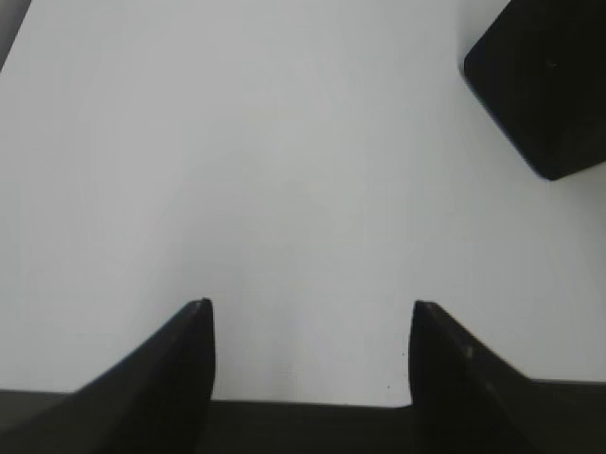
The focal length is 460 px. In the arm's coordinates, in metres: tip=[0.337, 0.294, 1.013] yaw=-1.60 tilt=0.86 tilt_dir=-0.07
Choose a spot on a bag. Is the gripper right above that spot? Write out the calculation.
Bag: pixel (544, 85)
Spot straight below the gripper: (291, 412)
Gap right in the image ≈ 0.200 m
Gap up in the image ≈ 0.245 m
Image right, in the arm's axes = (cos(yaw), sin(yaw)) = (cos(-1.60), sin(-1.60)) = (-0.029, -1.000)
Image up, in the arm's axes = (-sin(yaw), cos(yaw)) = (1.000, -0.029)
Move = gap right × image right + gap up × image up = 0.200 × (-0.029, -1.000) + 0.245 × (1.000, -0.029) = (0.239, -0.207) m
Goal = tip + move = (0.337, 0.294) + (0.239, -0.207) = (0.576, 0.087) m
Length of the move = √(0.239² + (-0.207)²) = 0.316 m
Lined up (within 0.02 m)? 0.316 ≥ 0.02, so no
